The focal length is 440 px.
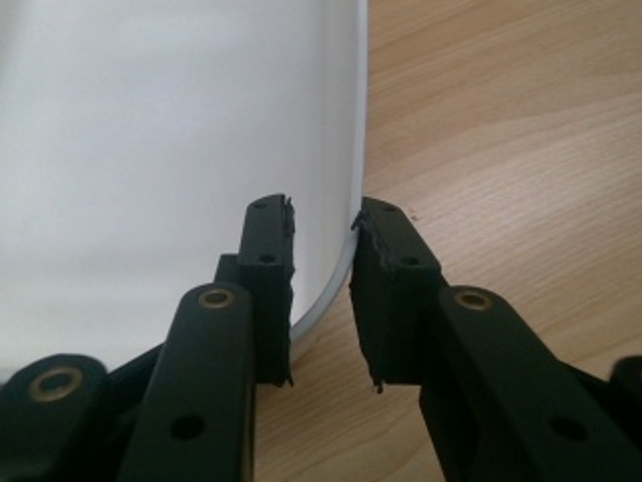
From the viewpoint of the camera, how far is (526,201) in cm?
20.2

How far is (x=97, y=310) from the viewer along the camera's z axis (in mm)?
186

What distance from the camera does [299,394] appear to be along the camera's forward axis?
0.18 m

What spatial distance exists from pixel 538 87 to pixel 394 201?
0.317 feet

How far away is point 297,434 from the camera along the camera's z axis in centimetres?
17.1

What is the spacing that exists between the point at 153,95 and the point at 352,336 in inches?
6.26

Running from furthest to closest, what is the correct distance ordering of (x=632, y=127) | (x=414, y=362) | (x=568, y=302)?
(x=632, y=127)
(x=568, y=302)
(x=414, y=362)

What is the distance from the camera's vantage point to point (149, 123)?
218 millimetres

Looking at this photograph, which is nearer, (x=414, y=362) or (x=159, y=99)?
(x=414, y=362)

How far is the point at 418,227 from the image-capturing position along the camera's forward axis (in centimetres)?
19.9

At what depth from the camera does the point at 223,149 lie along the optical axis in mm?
211

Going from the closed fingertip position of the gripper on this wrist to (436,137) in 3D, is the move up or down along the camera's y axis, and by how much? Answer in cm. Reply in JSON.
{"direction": "up", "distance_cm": 4.6}

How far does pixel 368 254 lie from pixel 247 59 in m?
0.17

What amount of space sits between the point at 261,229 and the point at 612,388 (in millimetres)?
66

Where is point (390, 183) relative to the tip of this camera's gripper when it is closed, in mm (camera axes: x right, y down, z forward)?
(34, -22, 99)

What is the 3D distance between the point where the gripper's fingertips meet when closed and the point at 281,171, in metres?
0.10

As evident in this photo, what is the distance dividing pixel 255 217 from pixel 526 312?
0.448ft

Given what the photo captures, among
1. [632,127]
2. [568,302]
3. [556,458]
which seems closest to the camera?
[556,458]

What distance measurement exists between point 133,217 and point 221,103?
73mm

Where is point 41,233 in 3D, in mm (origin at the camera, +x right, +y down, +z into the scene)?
(-134, -3, 199)

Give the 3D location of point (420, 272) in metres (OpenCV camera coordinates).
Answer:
(0.018, 0.006, 0.080)

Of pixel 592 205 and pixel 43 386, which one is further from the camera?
pixel 592 205

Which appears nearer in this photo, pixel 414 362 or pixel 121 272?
pixel 414 362

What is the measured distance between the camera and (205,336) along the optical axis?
0.218ft

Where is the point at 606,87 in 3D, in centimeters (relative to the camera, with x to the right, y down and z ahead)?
(14.0, -7.5, 22.2)

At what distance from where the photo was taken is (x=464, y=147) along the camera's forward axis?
0.21 m

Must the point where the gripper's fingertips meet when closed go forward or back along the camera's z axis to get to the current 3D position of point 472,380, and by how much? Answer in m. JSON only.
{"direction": "back", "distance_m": 0.045}
